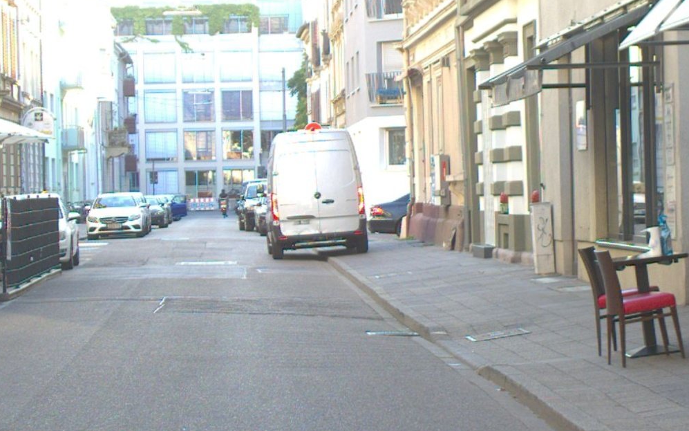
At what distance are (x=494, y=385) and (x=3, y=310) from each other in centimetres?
1145

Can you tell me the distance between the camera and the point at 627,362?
18.0 metres

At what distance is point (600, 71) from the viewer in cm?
2967

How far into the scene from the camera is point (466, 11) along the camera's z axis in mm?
46308

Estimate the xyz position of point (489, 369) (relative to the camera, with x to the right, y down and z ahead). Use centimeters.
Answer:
(122, 129, 2005)

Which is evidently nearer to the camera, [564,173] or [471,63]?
[564,173]

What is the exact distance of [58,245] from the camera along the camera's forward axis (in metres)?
37.8

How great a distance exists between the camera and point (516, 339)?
2288 cm

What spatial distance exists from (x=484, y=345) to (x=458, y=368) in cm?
247

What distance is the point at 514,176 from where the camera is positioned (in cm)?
3925

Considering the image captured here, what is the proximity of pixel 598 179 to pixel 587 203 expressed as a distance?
167 cm

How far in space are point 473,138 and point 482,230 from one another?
3.49 metres

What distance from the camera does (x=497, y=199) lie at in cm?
4370

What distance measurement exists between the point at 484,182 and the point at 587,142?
41.2ft

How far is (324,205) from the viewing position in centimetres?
4874

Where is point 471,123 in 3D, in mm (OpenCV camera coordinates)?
(2563, -1835, 47817)

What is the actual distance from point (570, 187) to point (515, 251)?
5.99 meters

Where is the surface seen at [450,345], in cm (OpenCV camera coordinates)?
(106, 128, 2353)

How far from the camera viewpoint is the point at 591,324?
76.2 ft
